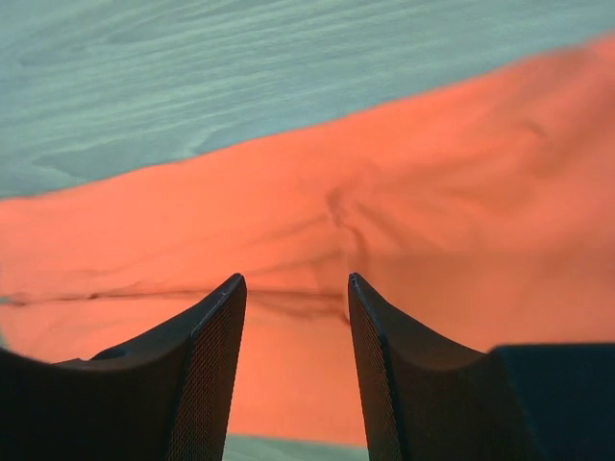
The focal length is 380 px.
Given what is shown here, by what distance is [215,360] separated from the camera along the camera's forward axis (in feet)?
0.34

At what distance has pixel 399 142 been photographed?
0.21 m

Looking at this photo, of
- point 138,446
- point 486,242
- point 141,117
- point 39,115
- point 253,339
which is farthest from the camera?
point 39,115

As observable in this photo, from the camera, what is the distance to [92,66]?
313 millimetres

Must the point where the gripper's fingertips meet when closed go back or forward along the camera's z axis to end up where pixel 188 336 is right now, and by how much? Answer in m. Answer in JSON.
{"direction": "back", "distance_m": 0.063}

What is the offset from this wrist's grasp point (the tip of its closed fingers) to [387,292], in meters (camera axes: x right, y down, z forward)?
(0.054, 0.017, 0.084)

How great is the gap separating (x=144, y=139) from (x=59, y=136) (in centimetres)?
10.2

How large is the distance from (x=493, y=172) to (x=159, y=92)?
0.24 m

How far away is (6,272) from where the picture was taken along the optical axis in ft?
1.21

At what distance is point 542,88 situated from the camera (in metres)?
0.19

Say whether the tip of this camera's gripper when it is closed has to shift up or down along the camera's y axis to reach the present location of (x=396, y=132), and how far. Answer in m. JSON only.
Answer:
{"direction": "up", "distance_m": 0.077}

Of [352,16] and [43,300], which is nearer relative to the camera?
[352,16]

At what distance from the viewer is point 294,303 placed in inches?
9.88

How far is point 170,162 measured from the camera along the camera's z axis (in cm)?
28.8

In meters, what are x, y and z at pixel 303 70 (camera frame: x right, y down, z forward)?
(-0.005, -0.105, 0.243)

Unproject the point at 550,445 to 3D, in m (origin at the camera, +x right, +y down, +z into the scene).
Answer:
(0.019, 0.017, 0.030)

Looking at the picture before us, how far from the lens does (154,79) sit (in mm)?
289

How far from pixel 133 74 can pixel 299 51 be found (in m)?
0.14

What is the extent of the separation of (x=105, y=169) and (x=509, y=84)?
30.4 centimetres

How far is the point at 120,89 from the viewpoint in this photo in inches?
11.92

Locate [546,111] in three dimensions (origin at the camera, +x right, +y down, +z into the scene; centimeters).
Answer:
(11.9, -6.1, 18.7)

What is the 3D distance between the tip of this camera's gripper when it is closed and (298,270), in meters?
0.10

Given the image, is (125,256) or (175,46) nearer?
(175,46)

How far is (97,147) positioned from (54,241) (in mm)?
101

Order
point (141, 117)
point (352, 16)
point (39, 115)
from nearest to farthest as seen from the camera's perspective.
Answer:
point (352, 16) → point (141, 117) → point (39, 115)

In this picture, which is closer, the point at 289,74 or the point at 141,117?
the point at 289,74

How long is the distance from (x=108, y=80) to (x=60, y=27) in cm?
7.5
